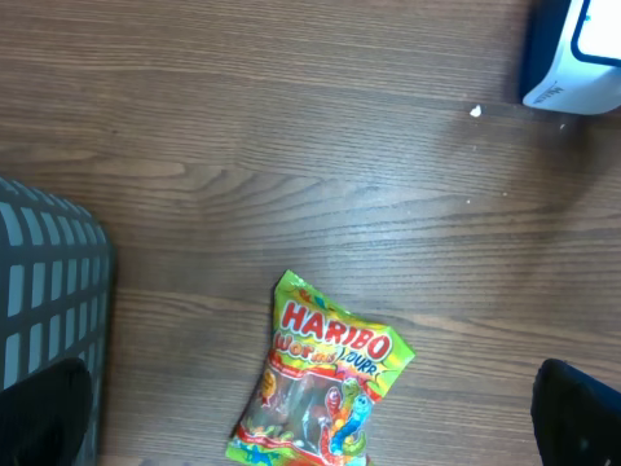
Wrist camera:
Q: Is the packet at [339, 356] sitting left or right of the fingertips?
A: Right.
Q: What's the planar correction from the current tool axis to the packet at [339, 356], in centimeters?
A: Right 2.9 cm; down 19.0 cm.
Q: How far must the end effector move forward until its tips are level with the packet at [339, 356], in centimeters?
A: ~21.8 cm.
